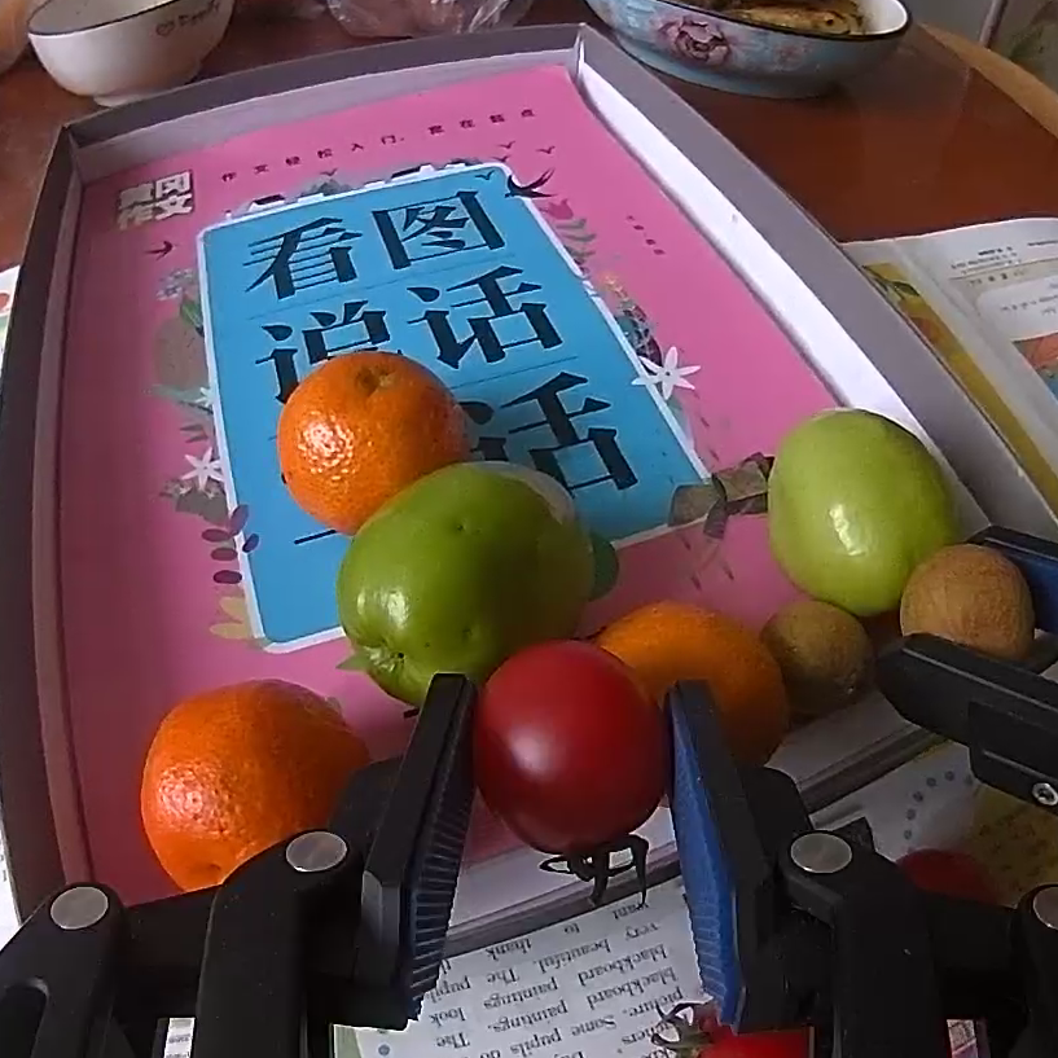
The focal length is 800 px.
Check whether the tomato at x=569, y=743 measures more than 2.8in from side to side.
no

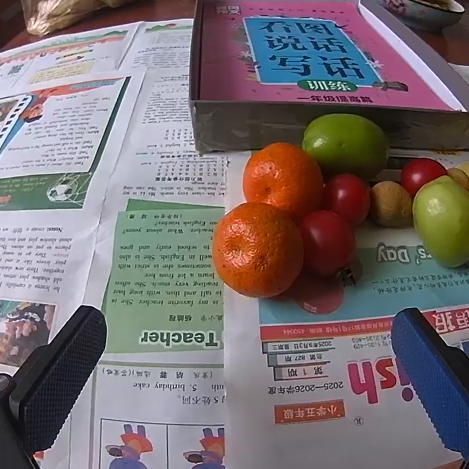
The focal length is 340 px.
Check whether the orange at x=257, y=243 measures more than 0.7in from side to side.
yes

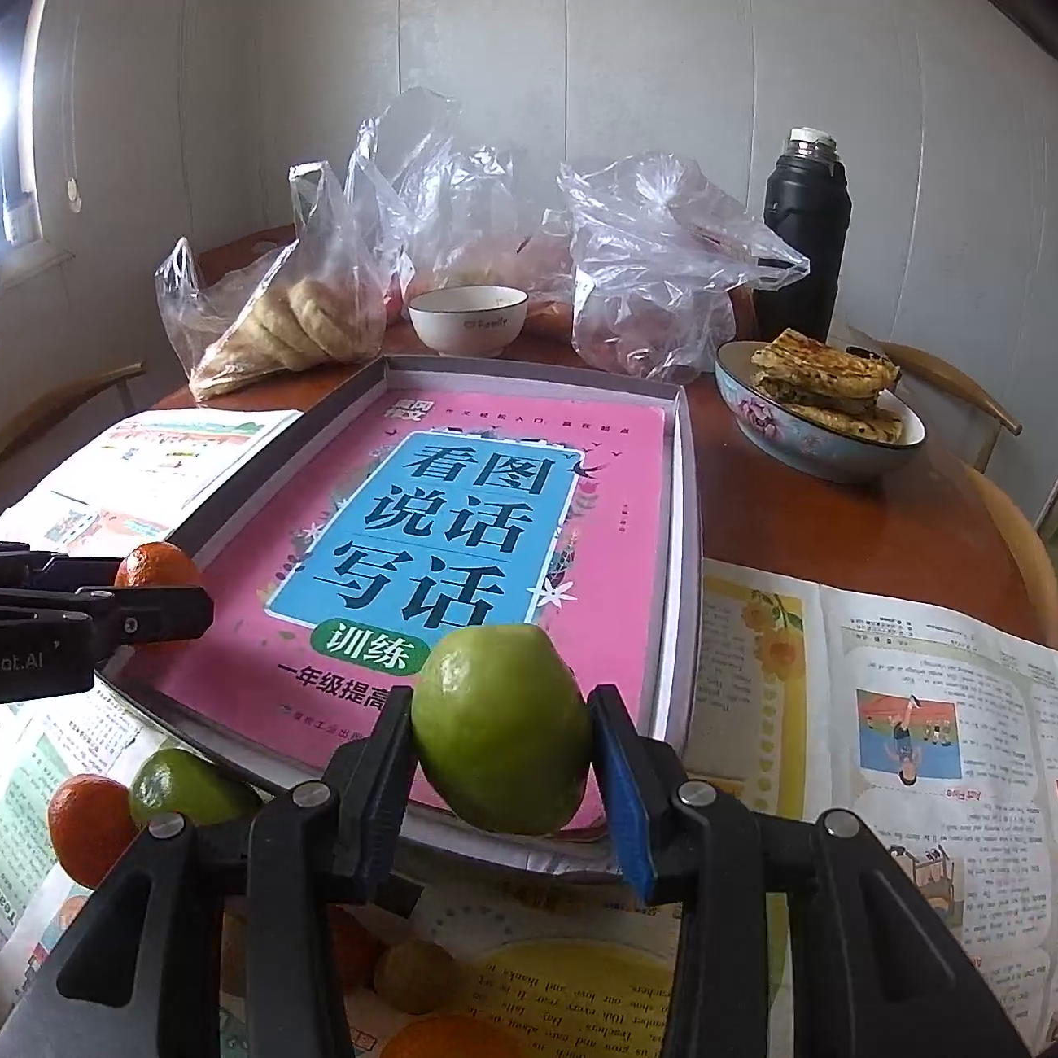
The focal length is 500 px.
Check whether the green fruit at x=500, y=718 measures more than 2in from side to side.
no

